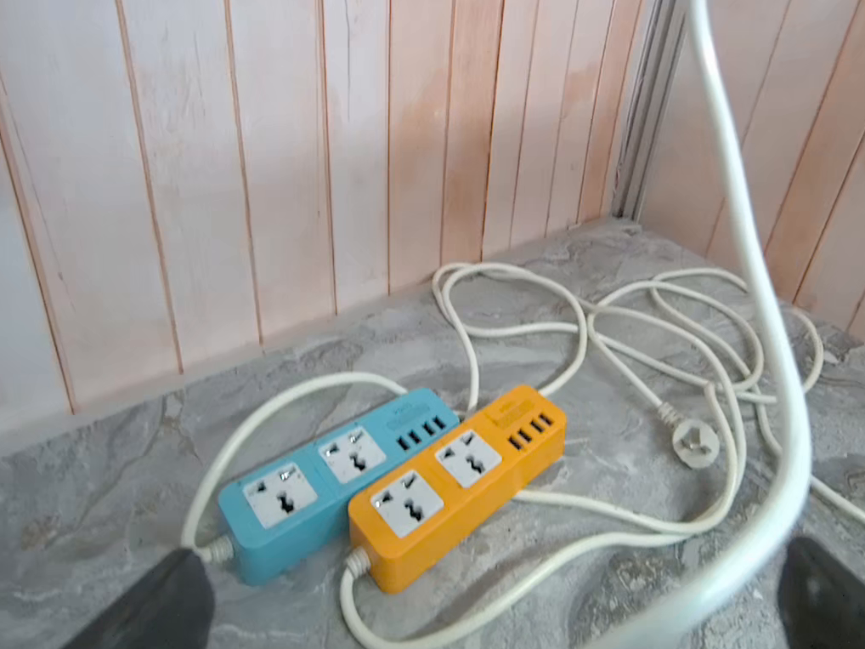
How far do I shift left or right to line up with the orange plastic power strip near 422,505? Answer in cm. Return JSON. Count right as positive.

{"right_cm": -4.4}

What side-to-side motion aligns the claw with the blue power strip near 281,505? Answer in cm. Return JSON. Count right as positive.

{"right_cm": -12.9}

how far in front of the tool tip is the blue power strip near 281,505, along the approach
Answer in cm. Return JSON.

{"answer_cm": 17.9}

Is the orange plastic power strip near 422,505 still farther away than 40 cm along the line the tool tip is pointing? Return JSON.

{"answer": false}

